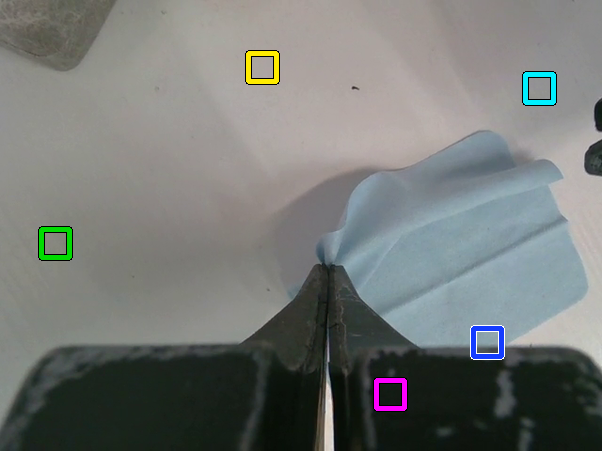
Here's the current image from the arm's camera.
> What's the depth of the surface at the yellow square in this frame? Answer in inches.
I'd say 7.0 in.
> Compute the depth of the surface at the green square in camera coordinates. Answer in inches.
6.5 in, roughly.
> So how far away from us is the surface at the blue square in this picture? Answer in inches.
Roughly 7.1 in from the viewpoint.
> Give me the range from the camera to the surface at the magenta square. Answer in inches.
1.2 in from the camera.
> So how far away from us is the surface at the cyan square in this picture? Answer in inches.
Somewhere near 7.5 in.
